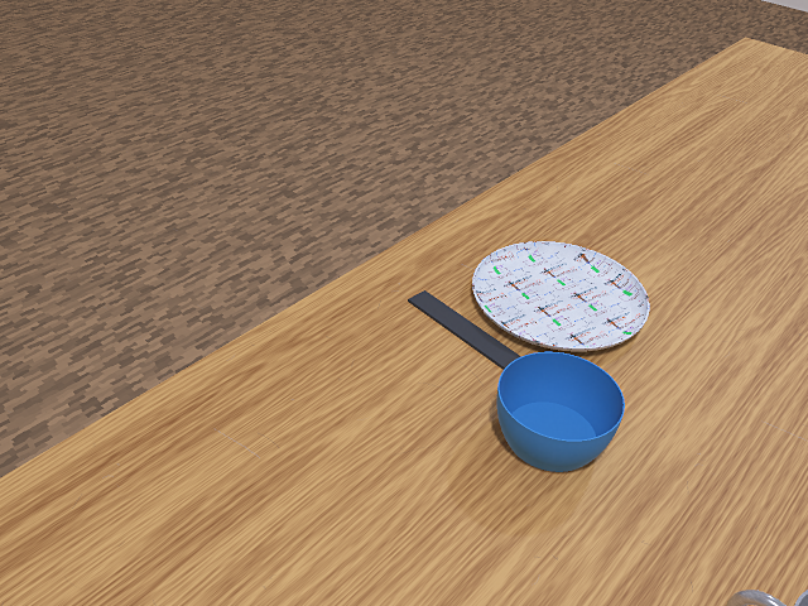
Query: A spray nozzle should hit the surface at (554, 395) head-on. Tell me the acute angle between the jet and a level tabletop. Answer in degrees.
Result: 25°
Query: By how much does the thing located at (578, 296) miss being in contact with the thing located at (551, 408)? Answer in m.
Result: 0.057 m
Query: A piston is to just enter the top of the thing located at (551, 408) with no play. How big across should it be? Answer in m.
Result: 0.110 m
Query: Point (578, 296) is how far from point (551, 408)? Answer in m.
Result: 0.189 m
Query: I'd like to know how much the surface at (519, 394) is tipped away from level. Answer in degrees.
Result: 69°
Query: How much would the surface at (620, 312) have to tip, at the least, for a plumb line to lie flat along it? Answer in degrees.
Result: 90°
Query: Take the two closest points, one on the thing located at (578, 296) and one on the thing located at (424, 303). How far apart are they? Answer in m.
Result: 0.013 m
